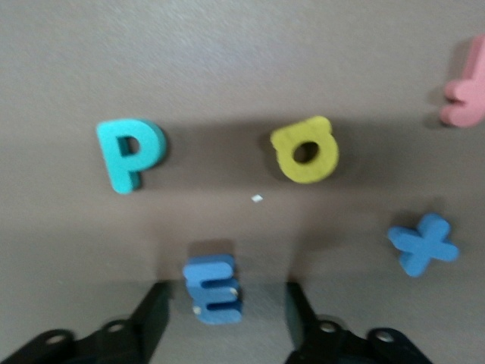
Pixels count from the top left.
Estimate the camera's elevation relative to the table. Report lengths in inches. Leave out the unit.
4.9

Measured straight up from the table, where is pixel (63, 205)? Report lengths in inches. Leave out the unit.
0.0

